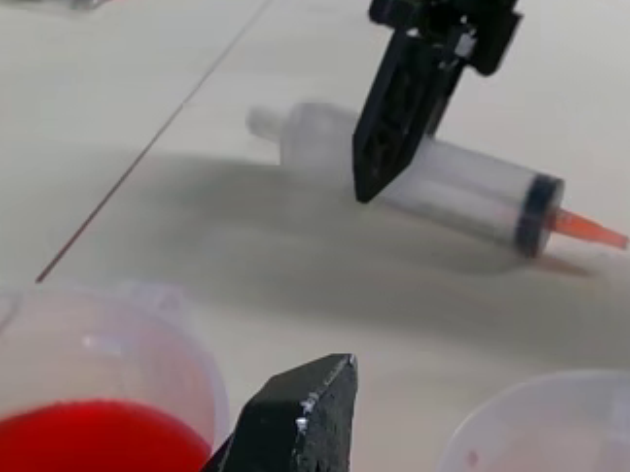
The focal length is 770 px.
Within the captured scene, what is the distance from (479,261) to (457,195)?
0.031 metres

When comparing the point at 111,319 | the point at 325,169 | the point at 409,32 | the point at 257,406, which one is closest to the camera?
the point at 257,406

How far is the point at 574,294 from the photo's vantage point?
0.318 meters

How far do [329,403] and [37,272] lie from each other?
291 mm

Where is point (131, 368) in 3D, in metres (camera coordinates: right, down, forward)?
(-0.041, 0.030, 0.180)

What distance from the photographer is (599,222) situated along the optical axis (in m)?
0.359

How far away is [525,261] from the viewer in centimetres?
33.5

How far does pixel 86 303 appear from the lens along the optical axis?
0.174 meters

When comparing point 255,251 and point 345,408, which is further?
point 255,251

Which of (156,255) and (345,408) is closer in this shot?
(345,408)

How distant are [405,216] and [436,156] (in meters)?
0.038

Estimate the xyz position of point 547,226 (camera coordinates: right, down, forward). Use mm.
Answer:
(99, -4, 324)

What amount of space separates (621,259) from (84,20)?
40.6 centimetres

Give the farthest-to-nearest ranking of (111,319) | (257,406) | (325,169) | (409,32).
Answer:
(325,169) → (409,32) → (111,319) → (257,406)

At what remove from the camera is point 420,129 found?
1.050ft

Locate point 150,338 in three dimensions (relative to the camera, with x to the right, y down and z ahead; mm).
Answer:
(-35, 23, 174)

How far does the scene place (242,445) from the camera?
72 mm

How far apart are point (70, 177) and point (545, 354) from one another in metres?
0.250

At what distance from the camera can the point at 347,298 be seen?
0.320m

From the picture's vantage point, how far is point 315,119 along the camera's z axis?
0.385 m

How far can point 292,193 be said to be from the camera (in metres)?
0.385

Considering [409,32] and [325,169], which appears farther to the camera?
[325,169]

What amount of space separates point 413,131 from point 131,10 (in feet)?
1.087
